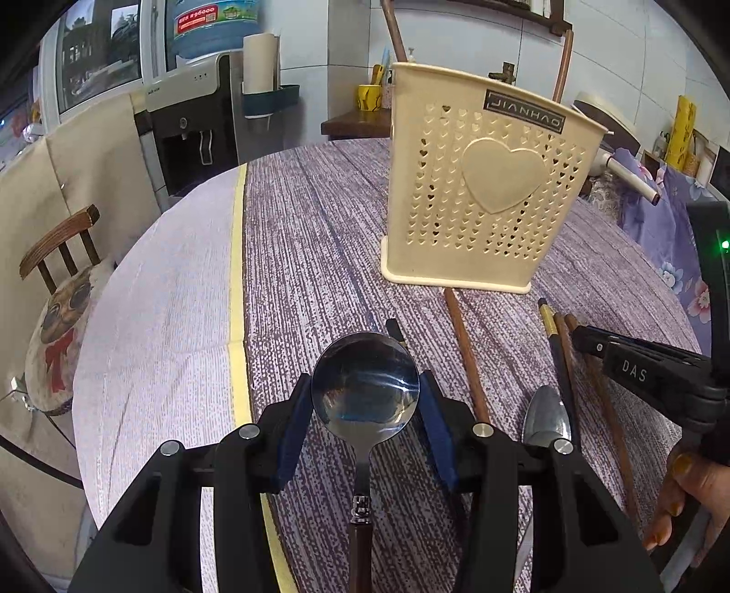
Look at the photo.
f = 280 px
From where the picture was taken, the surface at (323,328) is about 18.0 centimetres away.
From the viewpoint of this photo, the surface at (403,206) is 16.5 centimetres away.
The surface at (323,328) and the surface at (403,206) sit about 9.3 centimetres from each other.
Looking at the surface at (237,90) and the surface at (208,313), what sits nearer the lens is the surface at (208,313).
